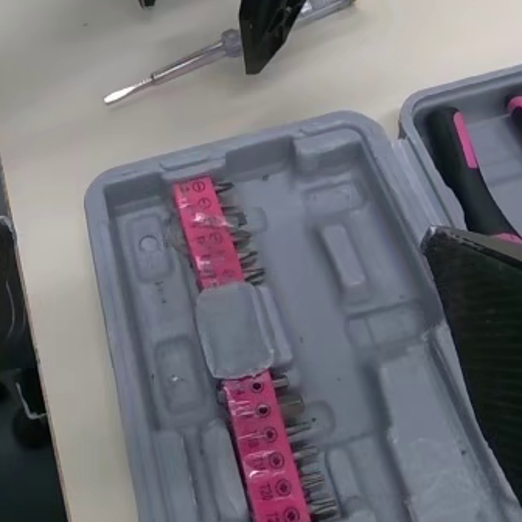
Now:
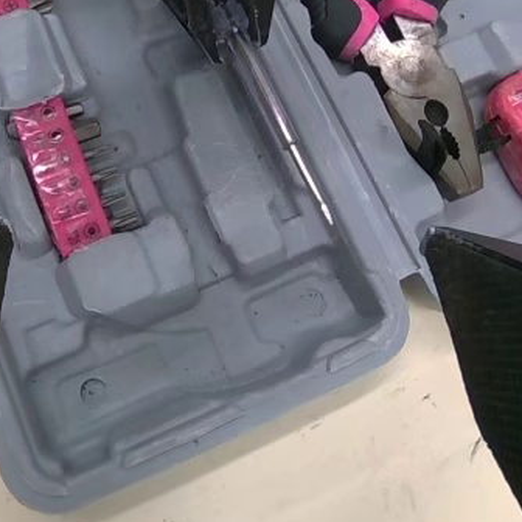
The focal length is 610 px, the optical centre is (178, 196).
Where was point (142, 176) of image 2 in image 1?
[341, 459]
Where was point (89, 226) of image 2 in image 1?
[289, 510]
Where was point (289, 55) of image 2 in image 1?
hidden
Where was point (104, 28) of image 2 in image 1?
[311, 301]
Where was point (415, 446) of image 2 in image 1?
out of view
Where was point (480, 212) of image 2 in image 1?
out of view
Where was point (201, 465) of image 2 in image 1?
out of view
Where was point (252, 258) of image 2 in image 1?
out of view
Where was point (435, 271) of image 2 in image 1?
on the gripper
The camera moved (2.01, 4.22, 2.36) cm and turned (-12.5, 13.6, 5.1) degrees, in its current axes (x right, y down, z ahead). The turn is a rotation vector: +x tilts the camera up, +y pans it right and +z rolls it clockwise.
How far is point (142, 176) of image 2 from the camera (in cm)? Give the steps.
Match in image 1: (341, 459)
Lens distortion: small
With the camera's turn undone = (341, 459) rotated by (12.5, -13.6, -5.1) degrees = (202, 298)
Parallax in y = 298 - 176 = 122 px
Pixels from centre = 298 - 196 = 102 px
Depth = (focal length · move down - pixels from centre · move ahead) / parallax = (610 · 4.22 - 102 · 2.36) / 122 = (2574.2 - 240.72) / 122 = 2333.48 / 122 = 19.1 cm
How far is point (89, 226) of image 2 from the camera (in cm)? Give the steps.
Match in image 1: (289, 510)
Lens distortion: small
With the camera's turn undone = (289, 510) rotated by (12.5, -13.6, -5.1) degrees = (159, 349)
Parallax in y = 349 - 226 = 123 px
Pixels from centre = 349 - 196 = 153 px
Depth = (focal length · move down - pixels from centre · move ahead) / parallax = (610 · 4.22 - 153 · 2.36) / 123 = (2574.2 - 361.08) / 123 = 2213.12 / 123 = 18.0 cm
